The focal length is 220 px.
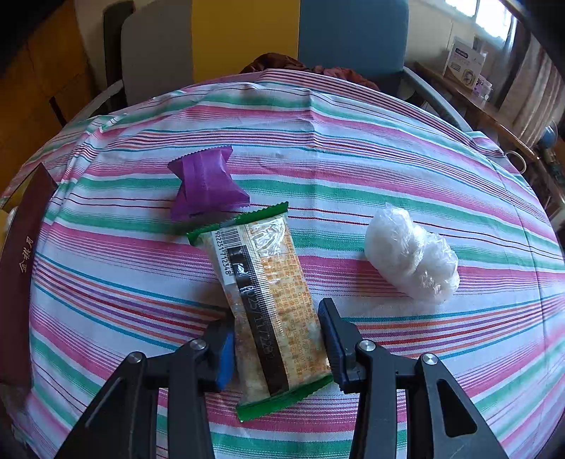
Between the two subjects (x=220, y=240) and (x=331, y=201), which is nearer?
(x=220, y=240)

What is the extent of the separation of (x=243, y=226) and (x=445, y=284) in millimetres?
123

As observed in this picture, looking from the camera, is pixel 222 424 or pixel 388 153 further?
pixel 388 153

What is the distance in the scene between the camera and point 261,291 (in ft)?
0.327

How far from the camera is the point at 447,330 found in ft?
0.370

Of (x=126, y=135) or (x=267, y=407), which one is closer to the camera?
(x=267, y=407)

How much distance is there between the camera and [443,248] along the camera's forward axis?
0.338 feet

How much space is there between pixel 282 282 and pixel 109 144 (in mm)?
289

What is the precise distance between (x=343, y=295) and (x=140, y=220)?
16.2 cm

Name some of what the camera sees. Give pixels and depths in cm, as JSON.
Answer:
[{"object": "striped tablecloth", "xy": [354, 148], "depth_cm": 19.3}, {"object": "purple candy", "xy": [207, 184], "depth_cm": 13.4}, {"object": "white plastic-wrapped ball", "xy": [411, 254], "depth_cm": 10.4}, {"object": "green-edged cracker pack", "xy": [268, 299], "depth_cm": 9.9}]

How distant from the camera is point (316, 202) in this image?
160 mm

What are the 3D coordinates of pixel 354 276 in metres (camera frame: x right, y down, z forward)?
(0.047, 0.019, 0.133)

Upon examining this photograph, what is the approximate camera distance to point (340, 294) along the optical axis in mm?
127

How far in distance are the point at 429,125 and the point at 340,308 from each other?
327 millimetres

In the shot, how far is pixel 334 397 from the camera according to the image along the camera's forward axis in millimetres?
98

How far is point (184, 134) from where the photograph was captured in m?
0.200

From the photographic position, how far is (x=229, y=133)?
19.9 centimetres

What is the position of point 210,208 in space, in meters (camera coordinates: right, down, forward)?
(-0.048, -0.026, 0.141)
